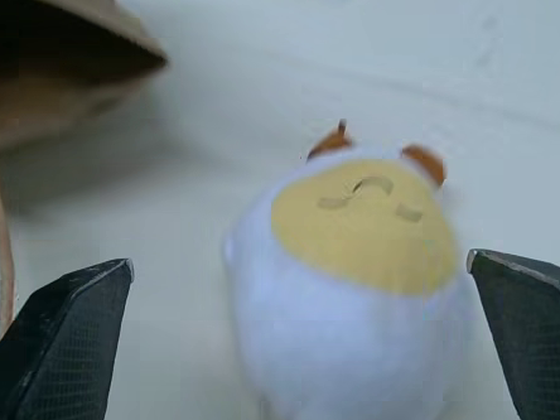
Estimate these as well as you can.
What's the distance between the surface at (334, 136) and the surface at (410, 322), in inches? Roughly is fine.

About 4 inches, straight-line.

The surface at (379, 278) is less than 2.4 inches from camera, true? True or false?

False

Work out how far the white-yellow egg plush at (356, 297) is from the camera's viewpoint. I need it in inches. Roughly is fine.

Close to 4 inches.

